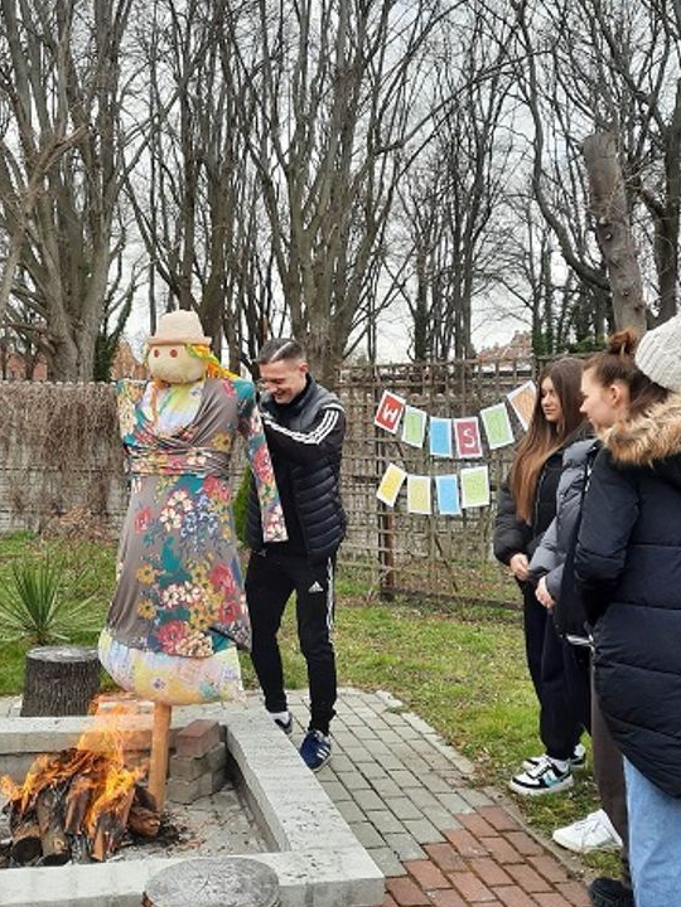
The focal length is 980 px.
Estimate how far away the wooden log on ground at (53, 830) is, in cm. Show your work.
Edge pixels: (49, 788), (53, 863)
Physical size ≈ 27.0 cm
Size in the image = √((53 − 49)² + (863 − 788)²) = 75 px
Distance = focal length × physical size ÷ size in the image = 980 × 27.0 ÷ 75 = 352.8 cm
